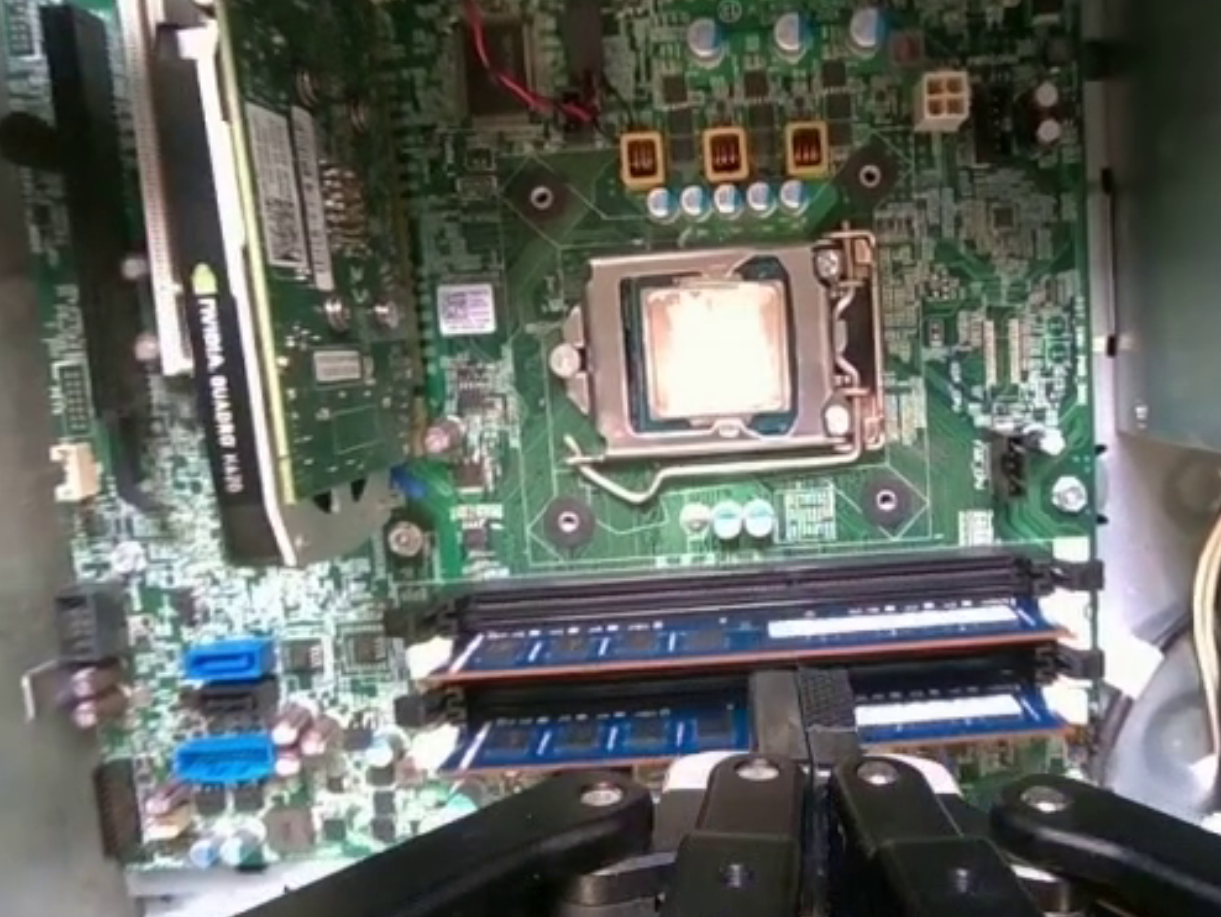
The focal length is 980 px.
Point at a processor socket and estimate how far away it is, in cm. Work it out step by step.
Position in the image: (722, 352)
Opposite edges: (564, 385), (881, 352)
Size in the image = √((881 - 564)² + (385 - 352)²) = 319 px
Physical size ≈ 7.4 cm
Depth = focal length · physical size / size in the image = 980 · 7.4 / 319 = 22.7 cm
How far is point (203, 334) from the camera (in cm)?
15.8
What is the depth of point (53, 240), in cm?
22.3
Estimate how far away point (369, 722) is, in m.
0.236
